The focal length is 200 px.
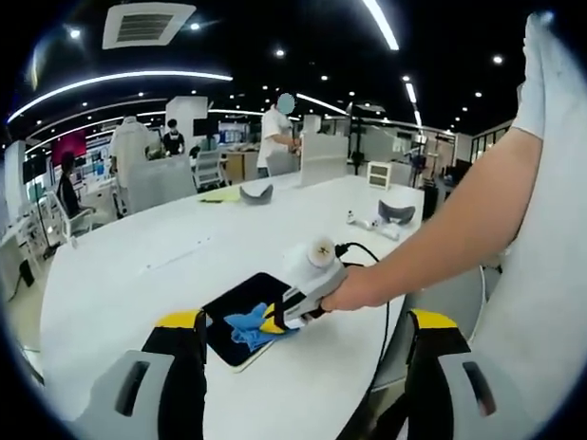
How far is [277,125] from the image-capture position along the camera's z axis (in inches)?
67.11

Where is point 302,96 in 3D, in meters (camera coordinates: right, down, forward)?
(0.225, -3.573, 5.017)

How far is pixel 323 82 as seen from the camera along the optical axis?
428.5cm

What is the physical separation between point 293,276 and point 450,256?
20.0 centimetres

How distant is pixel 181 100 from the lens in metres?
4.503

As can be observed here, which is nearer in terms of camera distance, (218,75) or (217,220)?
(217,220)

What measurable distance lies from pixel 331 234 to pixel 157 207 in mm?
946

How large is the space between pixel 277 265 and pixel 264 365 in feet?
0.976

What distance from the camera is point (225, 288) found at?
437 mm

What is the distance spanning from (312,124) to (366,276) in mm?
5923

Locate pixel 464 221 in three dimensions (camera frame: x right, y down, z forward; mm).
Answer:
(175, 0, 151)

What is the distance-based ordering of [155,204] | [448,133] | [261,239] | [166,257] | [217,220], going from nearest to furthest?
[166,257] → [261,239] → [217,220] → [155,204] → [448,133]

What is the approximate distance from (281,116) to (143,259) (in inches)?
66.61

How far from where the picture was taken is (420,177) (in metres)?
4.398

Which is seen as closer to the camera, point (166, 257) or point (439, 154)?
point (166, 257)

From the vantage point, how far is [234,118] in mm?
5266

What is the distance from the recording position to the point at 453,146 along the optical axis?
422.1 centimetres

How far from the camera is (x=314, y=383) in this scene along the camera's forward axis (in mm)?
235

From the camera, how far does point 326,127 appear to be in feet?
17.921

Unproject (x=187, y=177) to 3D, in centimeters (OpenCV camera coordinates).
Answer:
(-69.5, -27.9, 117.2)

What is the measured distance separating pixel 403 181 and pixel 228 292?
5.100 m

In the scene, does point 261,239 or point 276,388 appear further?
point 261,239

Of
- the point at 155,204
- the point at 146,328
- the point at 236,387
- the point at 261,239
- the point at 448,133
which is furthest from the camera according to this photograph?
the point at 448,133
